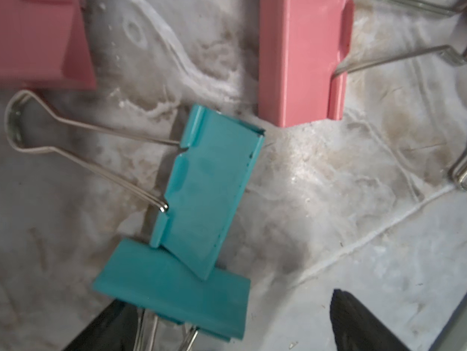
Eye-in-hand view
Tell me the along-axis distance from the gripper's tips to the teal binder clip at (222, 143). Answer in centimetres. 1.0 cm or so.
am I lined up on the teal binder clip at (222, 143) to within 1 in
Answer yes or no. No.
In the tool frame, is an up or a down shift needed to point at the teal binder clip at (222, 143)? It's up in the gripper's frame.
